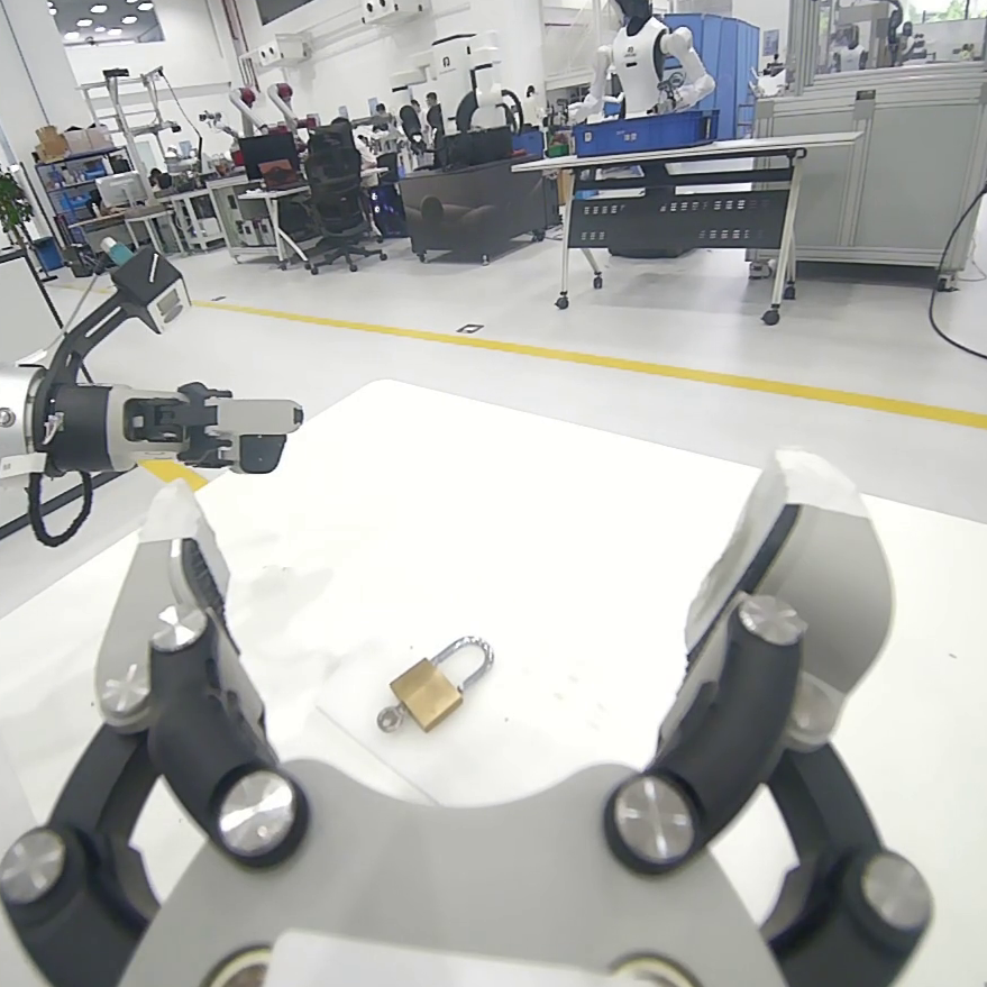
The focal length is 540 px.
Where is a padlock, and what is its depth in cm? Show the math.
Pixel: (429, 697)
Edges: (381, 728), (489, 646)
Span in the image = sqrt((489 - 381)**2 + (728 - 646)**2) = 136 px
Real span ~ 9.9 cm
Distance = focal length * real span / span in the image = 540 * 9.9 / 136 = 39.3 cm
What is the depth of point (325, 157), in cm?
512.1
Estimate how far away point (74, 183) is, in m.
5.38
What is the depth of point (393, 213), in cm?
590.4
